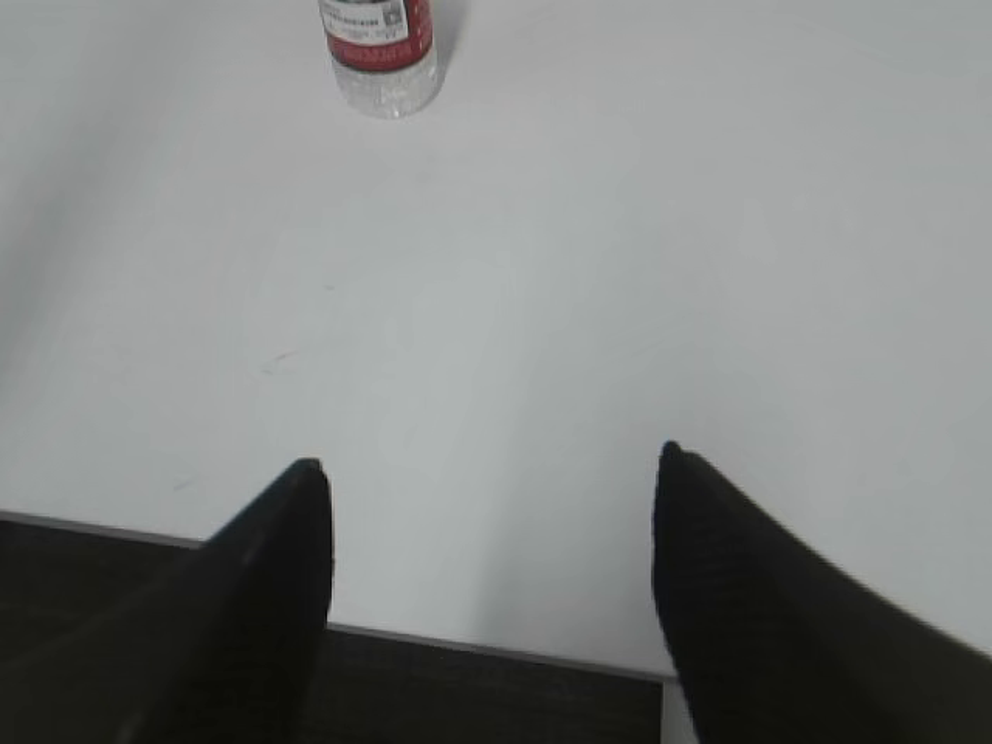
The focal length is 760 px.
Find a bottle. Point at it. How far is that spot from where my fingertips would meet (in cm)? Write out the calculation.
Where the fingertips would meet: pixel (492, 503), depth ≈ 12.1 cm
Bottle: pixel (380, 39), depth ≈ 42.7 cm
Forward = object depth - fingertip depth = 42.7 - 12.1 = 30.6 cm
Right of the fingertips ≈ -6.5 cm
Down from the fingertips ≈ -19.6 cm
Distance = √(forward² + right² + down²) = √(30.6² + (-6.5)² + (-19.6)²) = 36.9 cm
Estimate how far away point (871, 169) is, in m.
0.438
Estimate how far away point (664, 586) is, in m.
0.114
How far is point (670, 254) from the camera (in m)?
0.408
